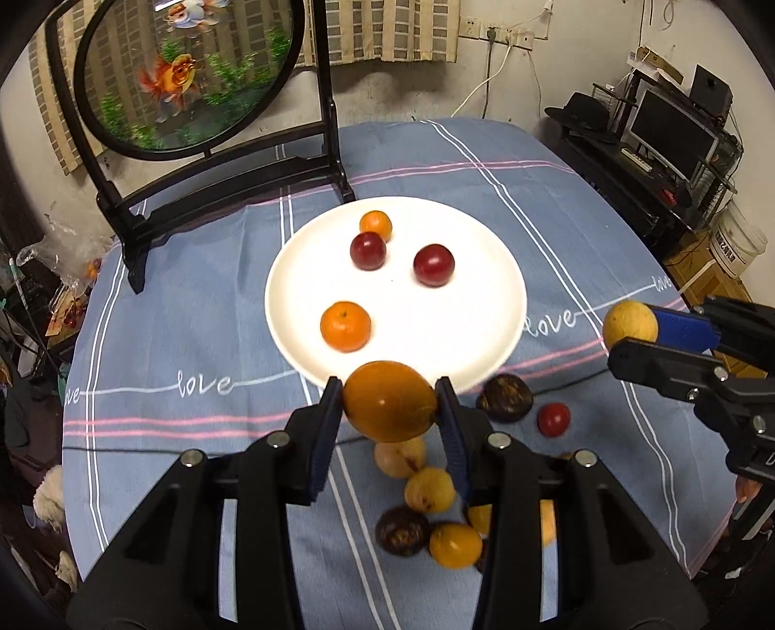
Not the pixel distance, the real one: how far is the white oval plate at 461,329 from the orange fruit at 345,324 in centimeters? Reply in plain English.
Looks like 11.1 cm.

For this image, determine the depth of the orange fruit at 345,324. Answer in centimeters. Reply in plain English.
That's 24.5 cm.

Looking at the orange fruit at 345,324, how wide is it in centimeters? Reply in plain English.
That'd be about 4.4 cm.

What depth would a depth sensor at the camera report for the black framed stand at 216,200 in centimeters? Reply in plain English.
Depth: 36.1 cm.

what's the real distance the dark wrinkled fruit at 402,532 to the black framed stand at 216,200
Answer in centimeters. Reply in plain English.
45.2 cm

